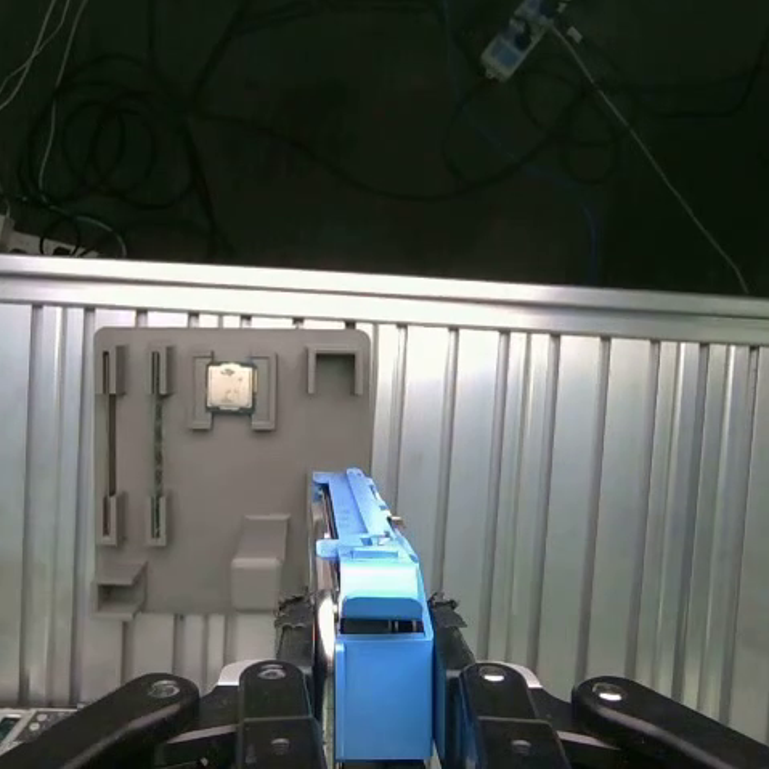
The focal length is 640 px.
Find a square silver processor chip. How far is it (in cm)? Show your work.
Pixel: (230, 379)
Edges: (231, 363), (231, 411)
Size in the image = 411 - 363 = 48 px
Real size ≈ 3.5 cm
Depth = focal length × real size / size in the image = 640 × 3.5 / 48 = 46.7 cm
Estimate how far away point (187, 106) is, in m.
1.27
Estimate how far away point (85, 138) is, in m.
1.27
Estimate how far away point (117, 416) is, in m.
0.47
